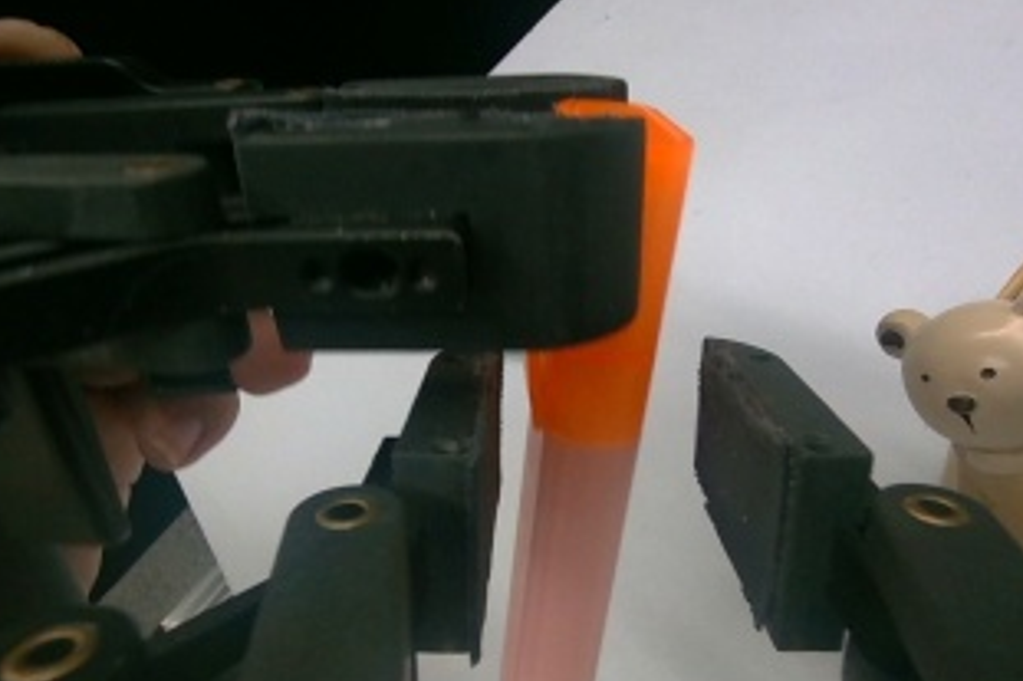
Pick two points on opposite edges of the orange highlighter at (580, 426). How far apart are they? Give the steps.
Physical span: about 1.6 cm
Opposite edges: (533, 421), (641, 434)
Span in the image = sqrt((641 - 533)^2 + (434 - 421)^2) = 109 px
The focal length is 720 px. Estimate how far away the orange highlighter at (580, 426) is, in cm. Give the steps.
Depth = focal length * physical span / span in the image = 720 * 1.6 / 109 = 10.6 cm
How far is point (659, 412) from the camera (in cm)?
26.6
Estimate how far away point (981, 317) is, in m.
0.118
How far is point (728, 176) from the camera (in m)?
0.322
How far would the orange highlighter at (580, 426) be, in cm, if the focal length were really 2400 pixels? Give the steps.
Depth = focal length * physical span / span in the image = 2400 * 1.6 / 109 = 35.2 cm
